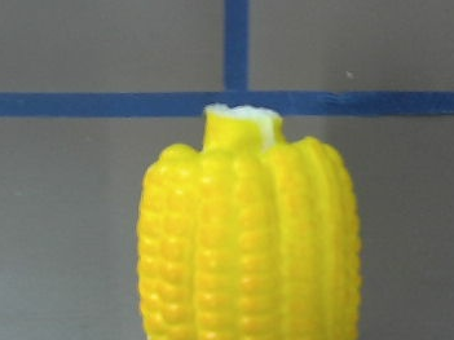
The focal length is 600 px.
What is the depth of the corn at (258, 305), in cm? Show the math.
Real span ≈ 5.0 cm
Edges: (141, 305), (357, 305)
Span in pixels = 357 - 141 = 216 px
Distance = focal length × real span / span in pixels = 600 × 5.0 / 216 = 13.9 cm
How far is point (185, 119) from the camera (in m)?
0.242
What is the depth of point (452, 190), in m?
0.231
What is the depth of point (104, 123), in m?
0.245
